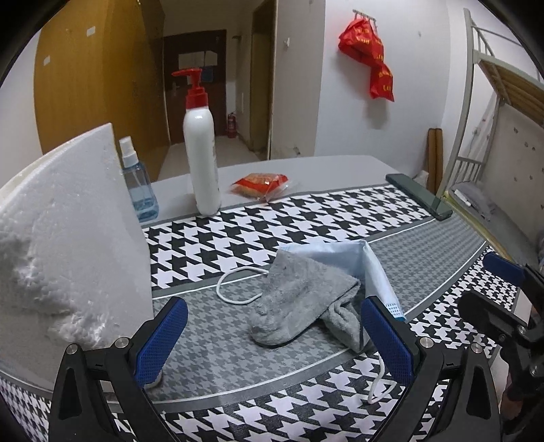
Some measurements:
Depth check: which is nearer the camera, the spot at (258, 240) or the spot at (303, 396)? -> The spot at (303, 396)
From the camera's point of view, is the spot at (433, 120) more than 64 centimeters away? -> Yes
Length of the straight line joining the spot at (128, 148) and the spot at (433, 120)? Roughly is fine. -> 238 centimeters
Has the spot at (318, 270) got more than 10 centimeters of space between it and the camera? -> Yes
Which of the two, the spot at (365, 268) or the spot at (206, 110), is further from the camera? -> The spot at (206, 110)
